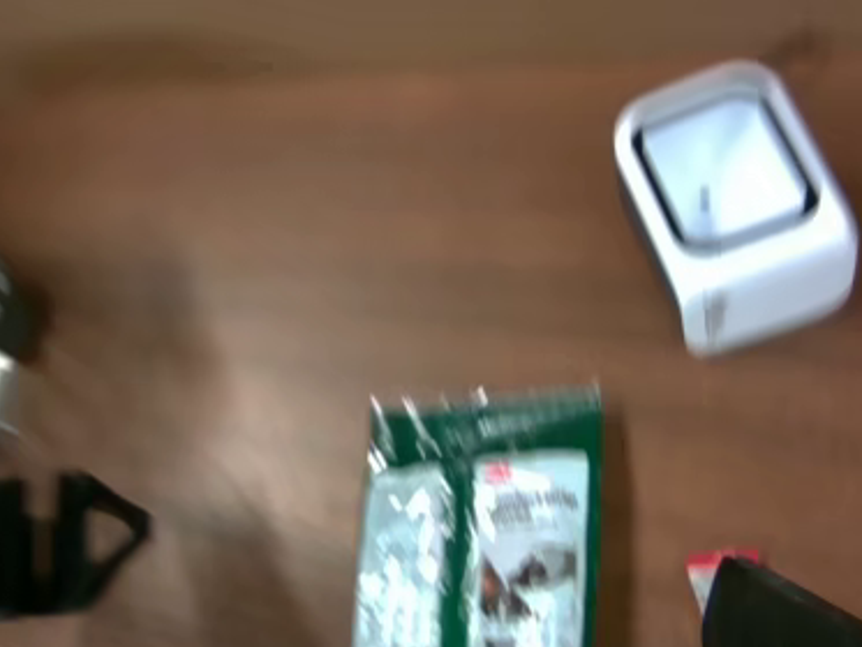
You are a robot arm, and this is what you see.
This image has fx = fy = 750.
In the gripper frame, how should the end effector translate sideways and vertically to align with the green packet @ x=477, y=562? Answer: right: 2.7 in and down: 8.1 in
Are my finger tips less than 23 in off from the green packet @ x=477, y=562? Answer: yes
